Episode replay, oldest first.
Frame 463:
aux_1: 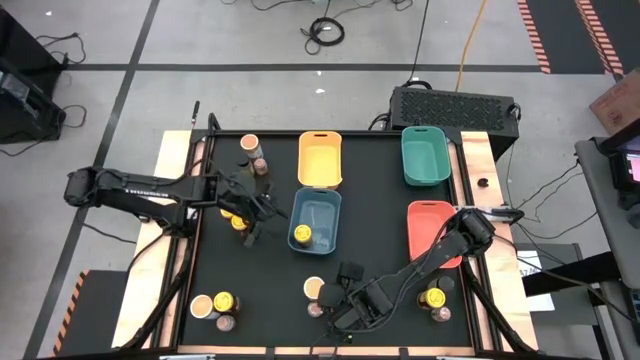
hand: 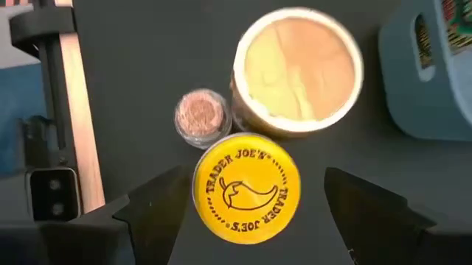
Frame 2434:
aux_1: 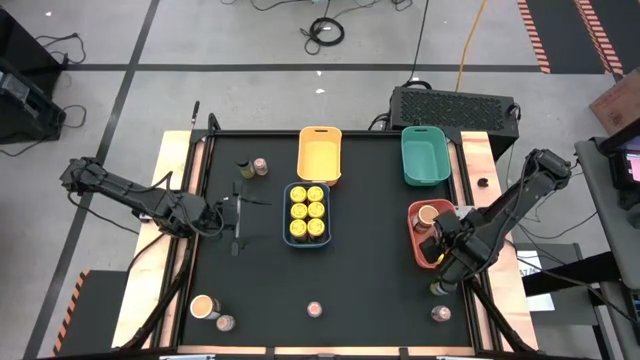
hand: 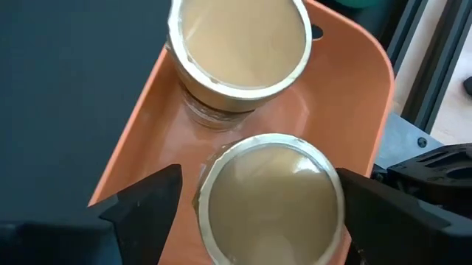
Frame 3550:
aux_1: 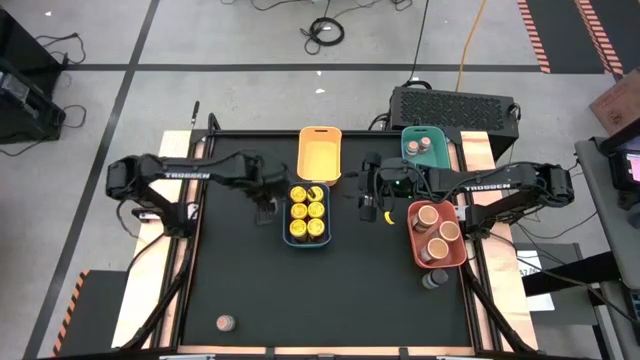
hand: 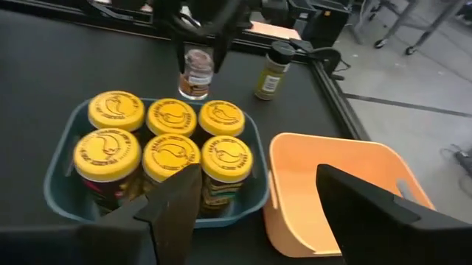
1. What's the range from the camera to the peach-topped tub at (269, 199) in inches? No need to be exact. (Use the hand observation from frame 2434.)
4 inches
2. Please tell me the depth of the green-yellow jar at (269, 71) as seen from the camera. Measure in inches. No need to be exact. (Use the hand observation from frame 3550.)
17 inches
